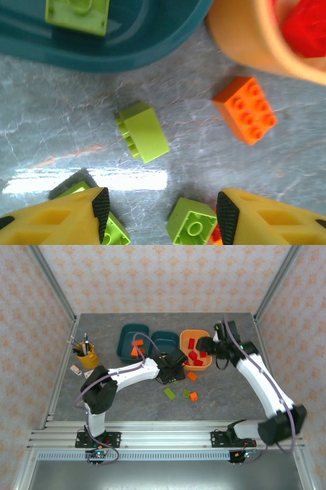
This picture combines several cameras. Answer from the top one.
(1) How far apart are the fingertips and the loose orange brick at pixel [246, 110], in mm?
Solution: 102 millimeters
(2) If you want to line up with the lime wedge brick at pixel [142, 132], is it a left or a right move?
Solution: Left
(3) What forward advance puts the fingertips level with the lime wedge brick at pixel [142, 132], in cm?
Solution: 3.8 centimeters
